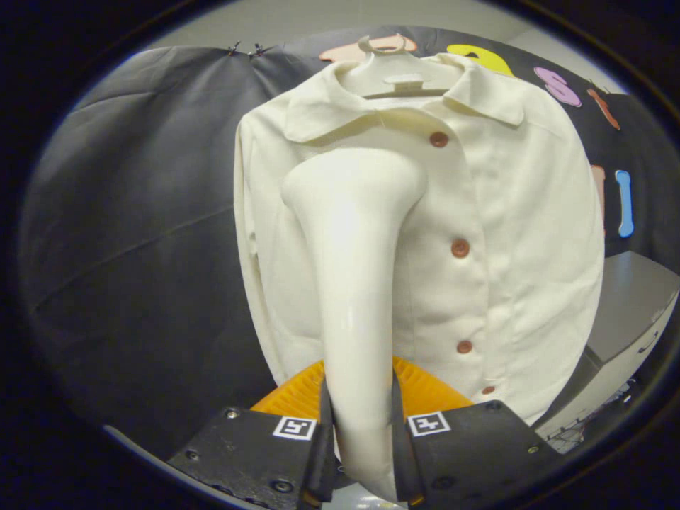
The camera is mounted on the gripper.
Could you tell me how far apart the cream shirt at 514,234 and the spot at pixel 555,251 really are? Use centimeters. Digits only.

5.1

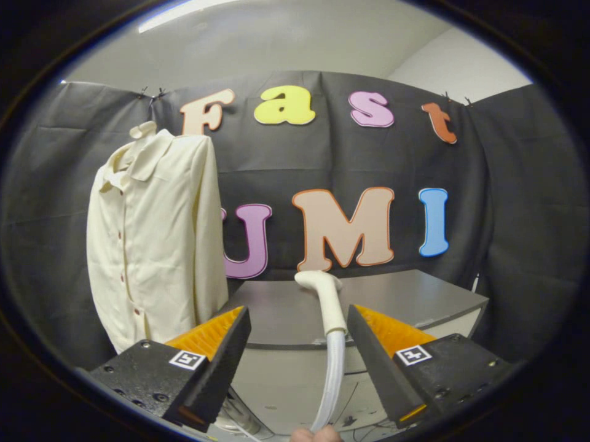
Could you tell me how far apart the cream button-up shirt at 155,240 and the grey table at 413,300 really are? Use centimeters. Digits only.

50.2

